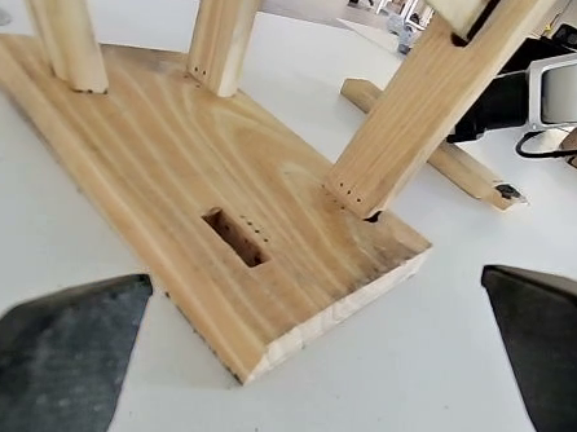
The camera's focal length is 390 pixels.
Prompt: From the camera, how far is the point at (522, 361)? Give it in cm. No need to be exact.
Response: 8 cm

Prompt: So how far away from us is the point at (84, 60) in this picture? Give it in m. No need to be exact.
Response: 0.21 m

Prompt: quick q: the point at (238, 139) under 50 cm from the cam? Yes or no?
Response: yes

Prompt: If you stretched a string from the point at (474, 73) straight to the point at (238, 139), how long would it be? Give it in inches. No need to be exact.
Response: 5 in

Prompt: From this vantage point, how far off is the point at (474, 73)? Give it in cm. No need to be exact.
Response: 18 cm

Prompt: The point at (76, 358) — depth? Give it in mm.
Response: 66 mm

